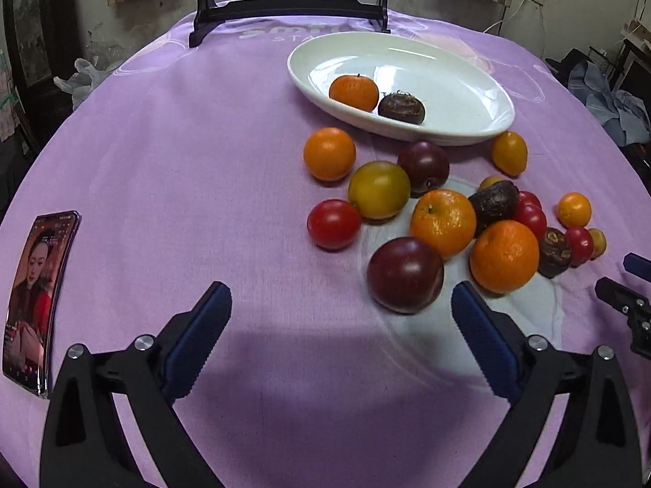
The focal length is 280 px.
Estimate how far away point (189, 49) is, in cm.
37.2
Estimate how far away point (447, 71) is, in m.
0.334
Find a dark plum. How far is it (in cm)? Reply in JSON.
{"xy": [404, 275], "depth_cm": 12.6}
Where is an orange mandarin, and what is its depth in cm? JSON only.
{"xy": [354, 92], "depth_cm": 22.2}
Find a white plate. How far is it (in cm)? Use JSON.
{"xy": [480, 114], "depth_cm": 27.8}
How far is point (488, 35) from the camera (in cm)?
52.4
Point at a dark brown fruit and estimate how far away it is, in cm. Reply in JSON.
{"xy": [401, 108], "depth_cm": 22.6}
